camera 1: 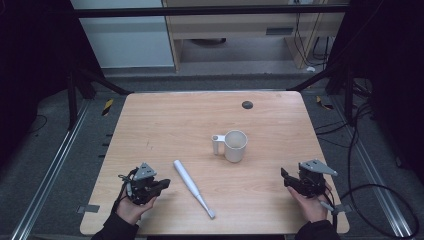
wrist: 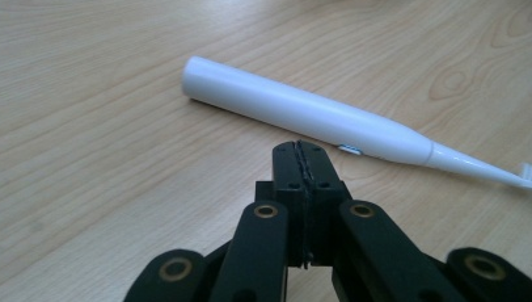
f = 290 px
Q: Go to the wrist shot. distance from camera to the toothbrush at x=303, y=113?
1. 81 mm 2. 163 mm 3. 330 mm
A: 2
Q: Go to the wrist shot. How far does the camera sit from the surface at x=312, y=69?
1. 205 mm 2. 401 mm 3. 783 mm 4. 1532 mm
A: 1
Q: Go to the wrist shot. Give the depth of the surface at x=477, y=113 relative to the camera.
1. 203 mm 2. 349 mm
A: 1
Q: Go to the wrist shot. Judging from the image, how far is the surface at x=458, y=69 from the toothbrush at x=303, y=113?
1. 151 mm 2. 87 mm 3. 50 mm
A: 1
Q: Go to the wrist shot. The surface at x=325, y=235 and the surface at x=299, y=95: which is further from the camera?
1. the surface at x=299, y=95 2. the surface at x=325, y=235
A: 1
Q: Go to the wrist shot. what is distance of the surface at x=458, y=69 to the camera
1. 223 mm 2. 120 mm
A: 1
